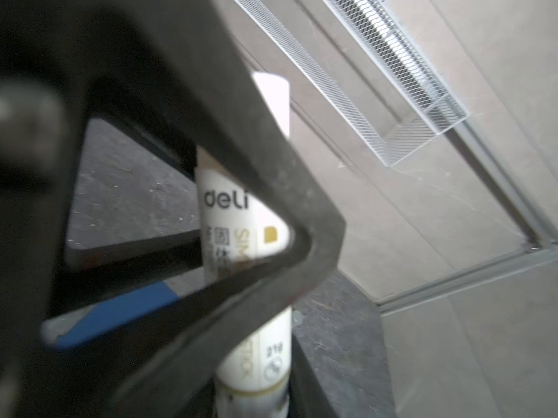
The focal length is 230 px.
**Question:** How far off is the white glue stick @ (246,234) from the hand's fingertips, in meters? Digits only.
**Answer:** 0.063

